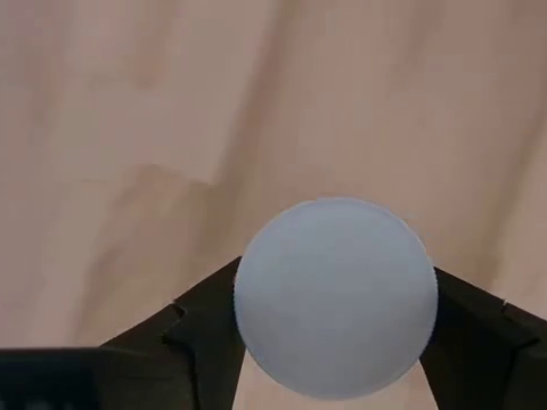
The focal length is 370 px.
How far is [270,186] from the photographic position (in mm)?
179

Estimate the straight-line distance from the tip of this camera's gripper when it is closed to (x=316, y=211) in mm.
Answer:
27

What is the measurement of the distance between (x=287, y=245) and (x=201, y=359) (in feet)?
0.11

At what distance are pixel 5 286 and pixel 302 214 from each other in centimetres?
18.2

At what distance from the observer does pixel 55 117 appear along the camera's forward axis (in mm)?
191

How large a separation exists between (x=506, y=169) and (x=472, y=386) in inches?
5.24

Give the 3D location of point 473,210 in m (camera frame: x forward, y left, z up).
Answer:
(0.169, -0.095, -0.002)

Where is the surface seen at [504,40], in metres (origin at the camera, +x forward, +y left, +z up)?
(0.166, -0.109, 0.078)

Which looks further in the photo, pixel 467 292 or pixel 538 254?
pixel 538 254

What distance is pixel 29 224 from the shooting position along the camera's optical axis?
0.19 meters

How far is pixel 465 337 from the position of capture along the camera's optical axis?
70 mm

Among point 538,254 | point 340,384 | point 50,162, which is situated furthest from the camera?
point 50,162

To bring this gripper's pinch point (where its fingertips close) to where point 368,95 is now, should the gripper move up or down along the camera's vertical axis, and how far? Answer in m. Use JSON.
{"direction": "up", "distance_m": 0.072}

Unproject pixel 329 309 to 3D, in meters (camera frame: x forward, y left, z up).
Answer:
(0.084, -0.013, -0.024)

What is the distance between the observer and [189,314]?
2.71 inches

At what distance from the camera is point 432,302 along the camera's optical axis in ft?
0.26

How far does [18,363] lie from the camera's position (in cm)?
3.5

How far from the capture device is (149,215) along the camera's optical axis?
0.19 m

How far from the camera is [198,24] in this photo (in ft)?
0.60

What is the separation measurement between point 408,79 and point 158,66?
4.77 inches

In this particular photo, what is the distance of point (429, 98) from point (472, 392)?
0.14m

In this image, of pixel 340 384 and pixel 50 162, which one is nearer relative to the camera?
pixel 340 384

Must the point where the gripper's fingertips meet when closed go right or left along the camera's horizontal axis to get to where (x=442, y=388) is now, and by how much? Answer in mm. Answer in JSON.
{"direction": "right", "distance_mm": 20}

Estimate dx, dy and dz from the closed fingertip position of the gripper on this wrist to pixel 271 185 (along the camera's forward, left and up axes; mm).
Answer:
(71, 18, 29)

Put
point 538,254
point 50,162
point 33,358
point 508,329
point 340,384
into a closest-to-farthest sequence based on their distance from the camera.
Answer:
point 33,358 → point 508,329 → point 340,384 → point 538,254 → point 50,162

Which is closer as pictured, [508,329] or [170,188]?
[508,329]

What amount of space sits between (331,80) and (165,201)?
100 millimetres
